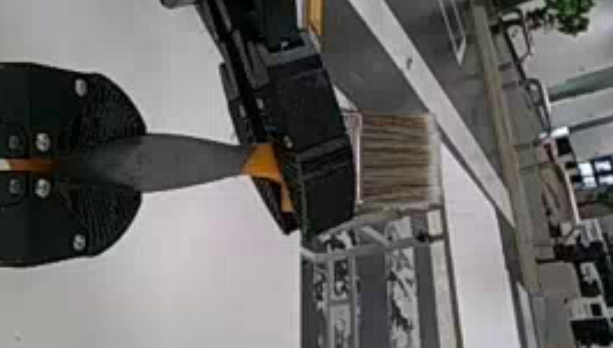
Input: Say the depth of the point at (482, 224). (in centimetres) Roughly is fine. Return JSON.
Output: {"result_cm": 153}
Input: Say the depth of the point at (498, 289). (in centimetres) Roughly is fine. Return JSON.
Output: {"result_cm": 149}
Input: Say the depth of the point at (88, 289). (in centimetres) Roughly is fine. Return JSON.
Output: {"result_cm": 37}
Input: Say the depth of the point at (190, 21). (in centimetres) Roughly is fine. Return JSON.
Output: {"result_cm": 55}
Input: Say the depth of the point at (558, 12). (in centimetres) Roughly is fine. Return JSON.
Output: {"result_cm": 810}
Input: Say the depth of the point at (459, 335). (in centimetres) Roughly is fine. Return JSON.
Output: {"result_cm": 111}
